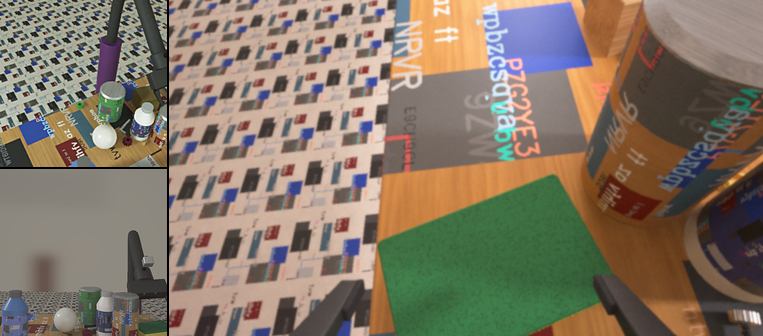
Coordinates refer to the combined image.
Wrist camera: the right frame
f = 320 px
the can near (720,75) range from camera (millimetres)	84
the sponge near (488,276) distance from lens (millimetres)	157
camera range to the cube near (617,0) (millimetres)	213
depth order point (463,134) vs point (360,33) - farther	point (360,33)
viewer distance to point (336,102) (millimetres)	1315
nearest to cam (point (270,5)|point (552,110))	point (552,110)
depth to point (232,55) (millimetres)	1538
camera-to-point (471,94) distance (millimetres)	247
